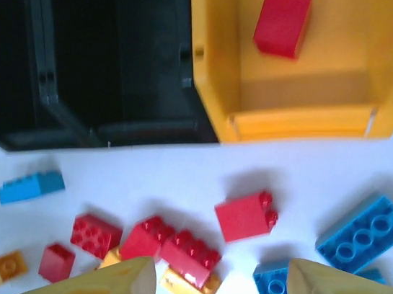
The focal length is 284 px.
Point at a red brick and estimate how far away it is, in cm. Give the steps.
Pixel: (245, 215)
Opposite edges: (242, 197), (253, 236)
Apparent size = sqrt((253 - 242)^2 + (236 - 197)^2) = 41 px
Actual size: about 3.2 cm
Depth = focal length * actual size / apparent size = 284 * 3.2 / 41 = 22.2 cm
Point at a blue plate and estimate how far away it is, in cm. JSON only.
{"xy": [364, 230], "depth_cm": 20.5}
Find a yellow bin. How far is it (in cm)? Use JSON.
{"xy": [299, 119], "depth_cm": 19.4}
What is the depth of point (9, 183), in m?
0.308
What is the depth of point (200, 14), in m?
0.171
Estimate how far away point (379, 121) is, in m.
0.181
